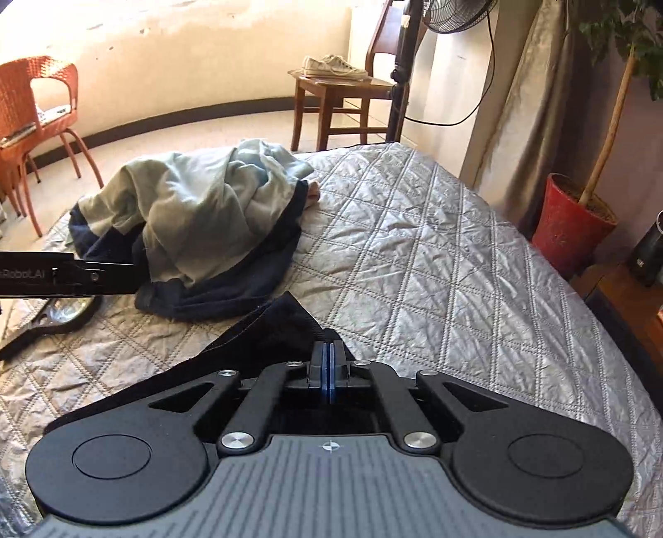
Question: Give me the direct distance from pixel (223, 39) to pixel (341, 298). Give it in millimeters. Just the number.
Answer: 2004

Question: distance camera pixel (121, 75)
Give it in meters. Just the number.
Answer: 1.308

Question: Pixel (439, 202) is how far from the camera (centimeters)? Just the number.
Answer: 39.4

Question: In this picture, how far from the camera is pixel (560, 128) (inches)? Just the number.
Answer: 23.7

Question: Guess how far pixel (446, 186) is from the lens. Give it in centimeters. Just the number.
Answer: 42.9

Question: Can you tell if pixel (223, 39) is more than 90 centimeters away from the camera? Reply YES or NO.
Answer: YES

